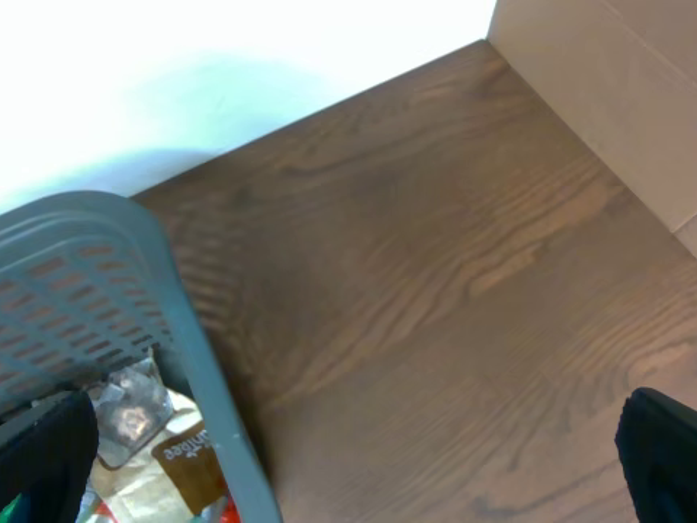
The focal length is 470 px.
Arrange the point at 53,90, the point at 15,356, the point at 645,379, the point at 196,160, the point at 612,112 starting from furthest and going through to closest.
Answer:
the point at 196,160
the point at 612,112
the point at 645,379
the point at 53,90
the point at 15,356

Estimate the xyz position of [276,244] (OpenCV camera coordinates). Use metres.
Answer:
(-0.092, -0.021, 0.613)

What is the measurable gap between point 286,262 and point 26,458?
21.10 inches

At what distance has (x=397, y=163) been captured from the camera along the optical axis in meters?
0.656

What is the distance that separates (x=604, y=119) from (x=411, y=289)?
340 millimetres

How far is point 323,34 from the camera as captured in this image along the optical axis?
1.915 feet

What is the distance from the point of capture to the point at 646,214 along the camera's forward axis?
1.985ft

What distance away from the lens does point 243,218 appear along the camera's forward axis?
632 mm

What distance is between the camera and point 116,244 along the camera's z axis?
325 millimetres

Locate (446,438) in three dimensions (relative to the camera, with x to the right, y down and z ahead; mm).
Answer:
(107, 191, 507)

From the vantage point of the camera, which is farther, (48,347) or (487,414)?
(487,414)

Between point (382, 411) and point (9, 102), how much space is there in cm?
49.3

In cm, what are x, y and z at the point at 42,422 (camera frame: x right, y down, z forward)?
(-4.6, 2.4, 7.3)

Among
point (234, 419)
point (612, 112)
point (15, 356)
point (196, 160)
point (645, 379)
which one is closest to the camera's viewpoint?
point (234, 419)

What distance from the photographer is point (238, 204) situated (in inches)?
25.25

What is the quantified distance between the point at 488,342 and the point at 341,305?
0.587ft

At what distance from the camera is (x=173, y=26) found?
0.482 m

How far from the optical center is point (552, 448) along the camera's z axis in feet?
1.632

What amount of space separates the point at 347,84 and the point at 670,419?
67.3cm

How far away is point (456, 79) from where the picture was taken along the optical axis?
2.345ft

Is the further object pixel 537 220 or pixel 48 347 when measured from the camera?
pixel 537 220

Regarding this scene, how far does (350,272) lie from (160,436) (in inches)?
11.14

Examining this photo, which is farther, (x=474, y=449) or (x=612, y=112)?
(x=612, y=112)
